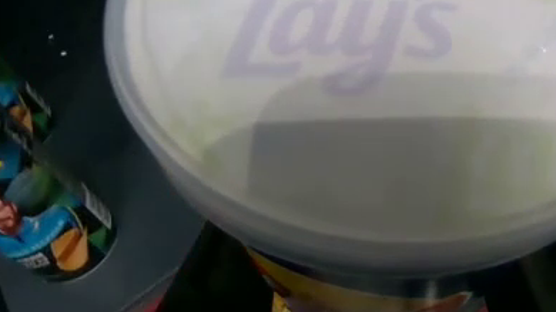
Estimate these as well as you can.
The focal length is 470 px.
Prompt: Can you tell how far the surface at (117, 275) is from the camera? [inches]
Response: 13.5 inches

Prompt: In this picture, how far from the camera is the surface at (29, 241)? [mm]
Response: 306 millimeters

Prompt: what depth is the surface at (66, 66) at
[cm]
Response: 51.0 centimeters

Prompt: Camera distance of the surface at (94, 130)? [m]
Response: 0.442 meters

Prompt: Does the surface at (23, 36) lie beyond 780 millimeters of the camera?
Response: No

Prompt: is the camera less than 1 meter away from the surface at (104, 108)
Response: Yes

